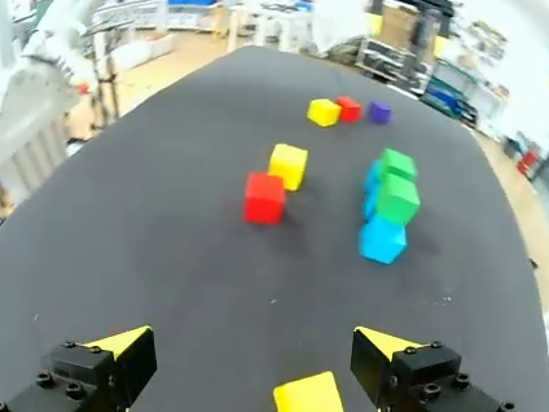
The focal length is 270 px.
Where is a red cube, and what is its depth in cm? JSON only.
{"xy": [264, 193], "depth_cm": 21.8}
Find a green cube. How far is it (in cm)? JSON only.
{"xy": [398, 202], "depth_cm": 20.4}
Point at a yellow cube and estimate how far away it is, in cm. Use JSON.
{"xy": [308, 403], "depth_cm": 12.6}
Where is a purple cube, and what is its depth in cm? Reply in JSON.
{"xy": [377, 112], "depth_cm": 40.9}
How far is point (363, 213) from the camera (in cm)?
26.7
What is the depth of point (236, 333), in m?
0.176
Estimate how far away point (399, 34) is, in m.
2.494
